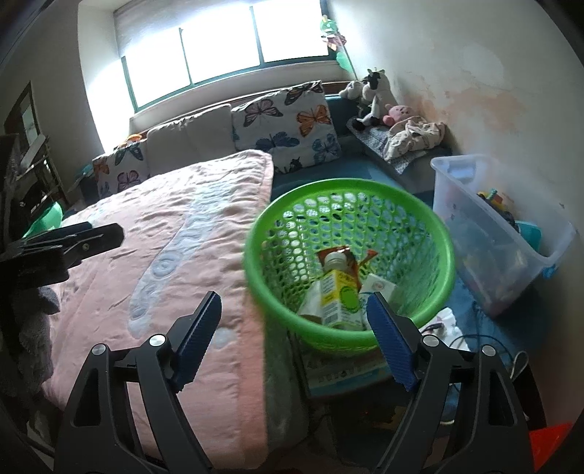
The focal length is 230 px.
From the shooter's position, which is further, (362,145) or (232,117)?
(362,145)

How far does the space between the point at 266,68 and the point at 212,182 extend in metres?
1.724

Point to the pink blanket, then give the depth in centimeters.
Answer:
(175, 236), 34.6 centimeters

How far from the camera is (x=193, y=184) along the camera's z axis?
501mm

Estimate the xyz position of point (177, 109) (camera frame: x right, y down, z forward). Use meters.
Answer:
(-1.069, -1.156, 1.638)

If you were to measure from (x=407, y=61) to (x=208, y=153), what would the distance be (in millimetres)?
1201

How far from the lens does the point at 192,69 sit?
1544 millimetres

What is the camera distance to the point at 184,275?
27.0cm

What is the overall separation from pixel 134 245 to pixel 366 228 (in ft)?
1.438

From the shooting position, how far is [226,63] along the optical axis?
1582 mm

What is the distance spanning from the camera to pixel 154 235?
0.360 m

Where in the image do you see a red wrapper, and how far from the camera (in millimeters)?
(349,255), 412 millimeters

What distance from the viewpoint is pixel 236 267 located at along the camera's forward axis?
0.263 m

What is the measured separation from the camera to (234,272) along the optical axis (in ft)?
0.845

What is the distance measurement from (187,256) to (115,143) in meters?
1.936

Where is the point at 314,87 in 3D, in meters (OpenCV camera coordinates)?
(0.117, -0.843, 1.083)

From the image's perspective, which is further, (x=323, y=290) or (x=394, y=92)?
(x=394, y=92)

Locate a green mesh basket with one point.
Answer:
(277, 225)

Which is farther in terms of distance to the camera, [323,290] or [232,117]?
[232,117]

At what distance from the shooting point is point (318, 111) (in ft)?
3.716
